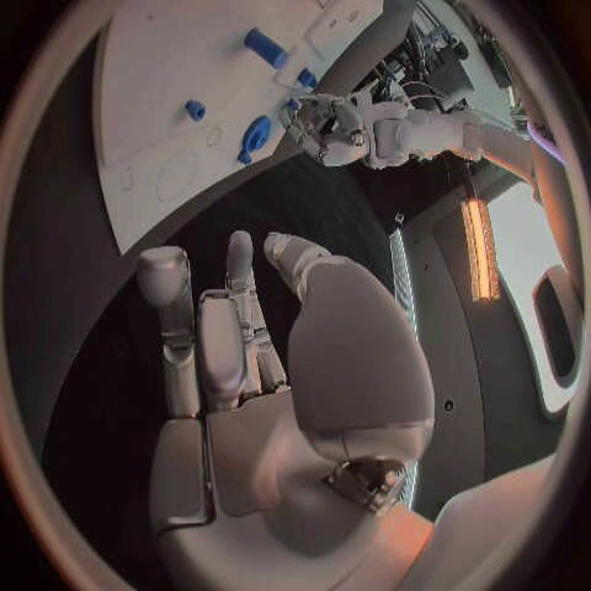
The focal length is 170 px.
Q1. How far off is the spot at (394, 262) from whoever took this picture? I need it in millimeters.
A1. It's 2158 millimeters away.

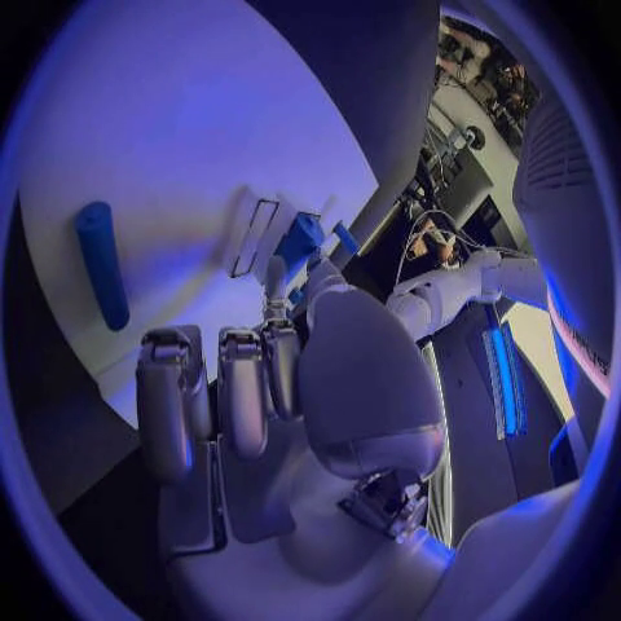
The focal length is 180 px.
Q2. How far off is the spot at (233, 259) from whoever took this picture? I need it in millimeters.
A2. It's 118 millimeters away.

